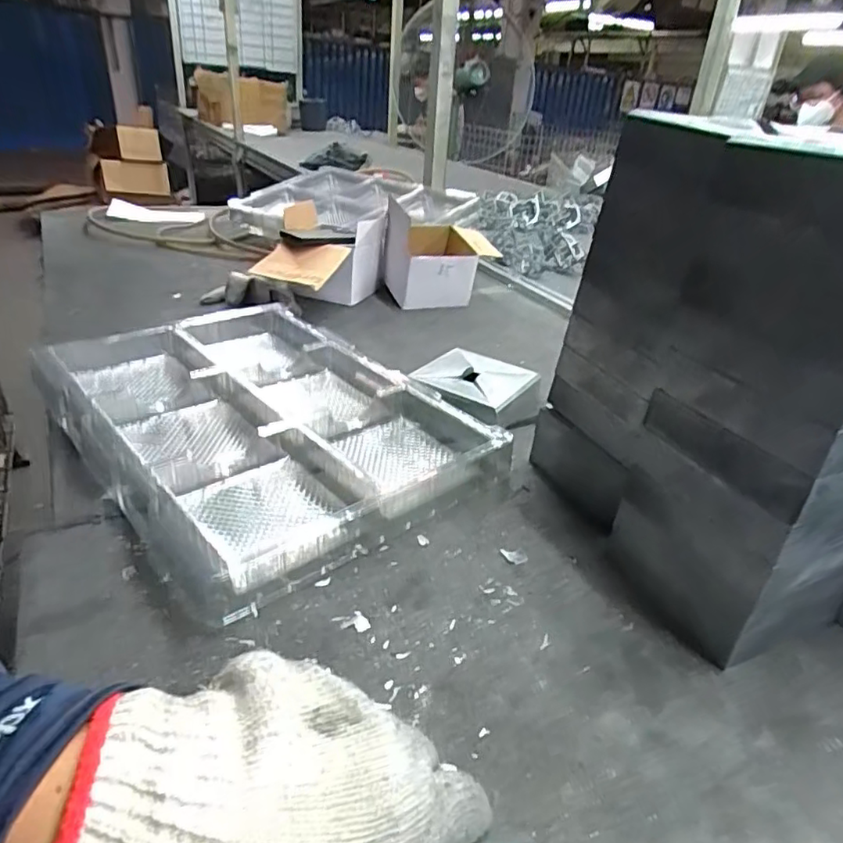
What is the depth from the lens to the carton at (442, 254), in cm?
105.4
